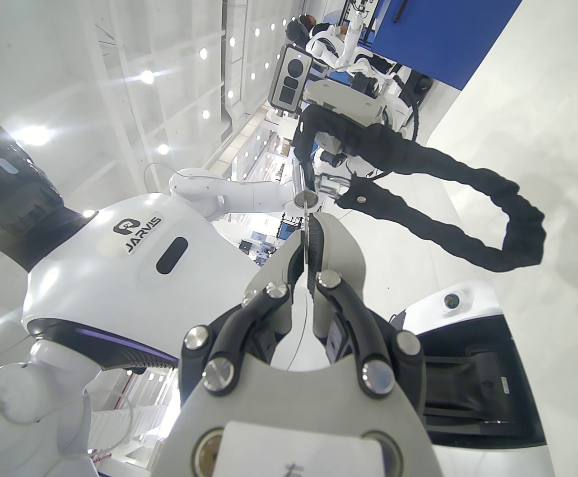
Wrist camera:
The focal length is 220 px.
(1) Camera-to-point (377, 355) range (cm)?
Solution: Approximately 6.1 cm.
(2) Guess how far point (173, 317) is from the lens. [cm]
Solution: Approximately 31.1 cm.
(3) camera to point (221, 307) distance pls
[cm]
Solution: Approximately 36.9 cm.
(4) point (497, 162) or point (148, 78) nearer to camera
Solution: Point (497, 162).
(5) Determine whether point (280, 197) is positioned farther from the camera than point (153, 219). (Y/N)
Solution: Y.
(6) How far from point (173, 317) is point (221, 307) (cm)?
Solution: Approximately 7.9 cm.
